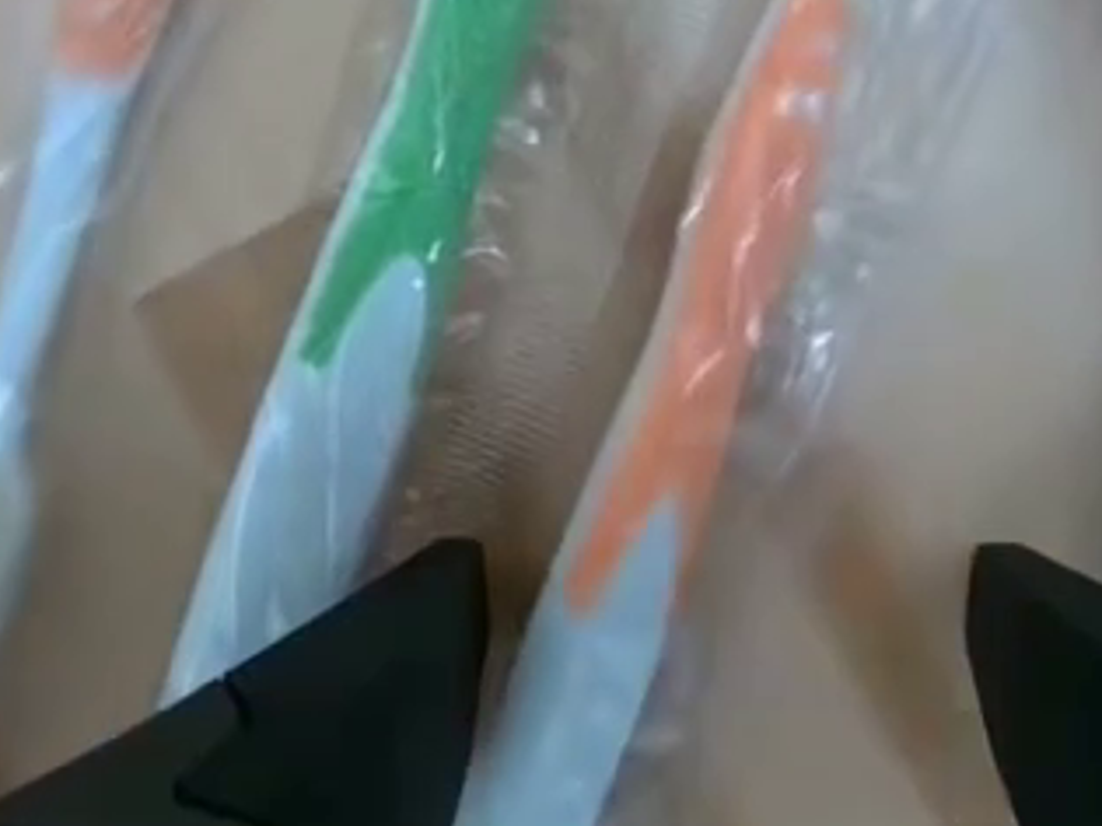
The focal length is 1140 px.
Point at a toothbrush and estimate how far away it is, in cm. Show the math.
Location: (281, 565)
Edge pixels: (340, 215), (455, 257)
Apparent span = sqrt((455 - 340)**2 + (257 - 215)**2) = 122 px
Real span ~ 1.0 cm
Distance = focal length * real span / apparent span = 1140 * 1.0 / 122 = 9.3 cm
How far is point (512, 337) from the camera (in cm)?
10.0
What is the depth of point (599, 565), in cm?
9.9
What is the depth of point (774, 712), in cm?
10.4
